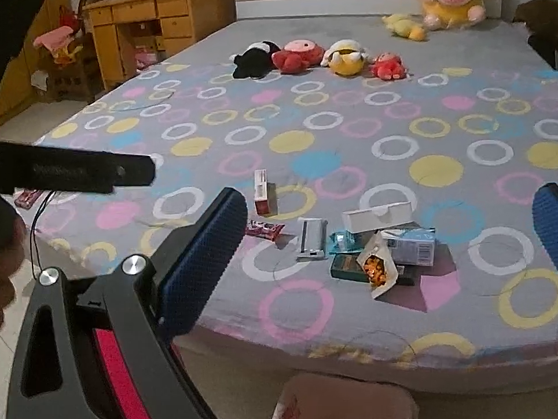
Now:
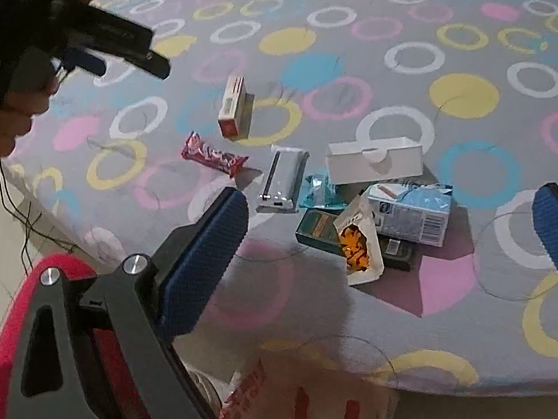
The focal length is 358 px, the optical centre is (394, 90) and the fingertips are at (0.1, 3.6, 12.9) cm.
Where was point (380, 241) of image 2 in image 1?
[393, 261]
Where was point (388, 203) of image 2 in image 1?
[393, 239]
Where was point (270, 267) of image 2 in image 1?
[313, 295]
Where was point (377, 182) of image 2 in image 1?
[383, 229]
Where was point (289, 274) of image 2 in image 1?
[329, 298]
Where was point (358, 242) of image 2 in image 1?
[377, 265]
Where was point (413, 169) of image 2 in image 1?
[406, 218]
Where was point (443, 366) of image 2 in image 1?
[448, 343]
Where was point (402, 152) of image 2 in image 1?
[397, 208]
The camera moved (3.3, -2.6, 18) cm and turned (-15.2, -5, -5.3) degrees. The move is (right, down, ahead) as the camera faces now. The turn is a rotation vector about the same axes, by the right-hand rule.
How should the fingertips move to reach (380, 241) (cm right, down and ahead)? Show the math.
Same point in image 1: (393, 261)
Lens distortion: too large to triangulate
Depth by eye ≈ 32.3 cm
Right of the camera ≈ -1.4 cm
Down from the camera ≈ 14.5 cm
Offset = (right, down, depth) - fingertips = (-1.4, 14.5, 32.3) - (0.1, 3.6, 12.9) = (-1.5, 10.9, 19.4) cm
Between the fingers? no
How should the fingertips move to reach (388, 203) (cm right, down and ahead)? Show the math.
Same point in image 1: (393, 239)
Lens distortion: too large to triangulate
Depth by eye ≈ 31.5 cm
Right of the camera ≈ -0.5 cm
Down from the camera ≈ 10.2 cm
Offset = (right, down, depth) - fingertips = (-0.5, 10.2, 31.5) - (0.1, 3.6, 12.9) = (-0.6, 6.6, 18.6) cm
Between the fingers? no
